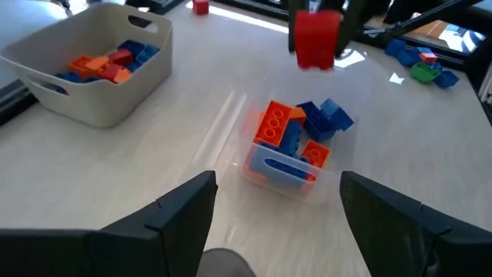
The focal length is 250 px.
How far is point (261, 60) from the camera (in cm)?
50.5
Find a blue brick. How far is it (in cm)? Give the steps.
Pixel: (320, 129)
Endpoints: (299, 104), (328, 138)
Size in the image = sqrt((328 - 299)^2 + (138 - 104)^2) = 45 px
Real size: about 6.7 cm
Distance from the camera = focal length * real size / size in the image = 250 * 6.7 / 45 = 37.2 cm
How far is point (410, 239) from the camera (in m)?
0.064
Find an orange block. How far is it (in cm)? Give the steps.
Pixel: (272, 127)
Endpoints: (261, 120), (284, 129)
Size in the image = sqrt((284 - 261)^2 + (129 - 120)^2) = 25 px
Real size: about 3.2 cm
Distance from the camera = focal length * real size / size in the image = 250 * 3.2 / 25 = 32.0 cm
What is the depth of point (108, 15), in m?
0.415
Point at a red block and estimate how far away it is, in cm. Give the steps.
Pixel: (317, 25)
Endpoints: (294, 40), (336, 40)
Size in the image = 336 - 294 = 42 px
Real size: about 3.1 cm
Distance from the camera = focal length * real size / size in the image = 250 * 3.1 / 42 = 18.5 cm
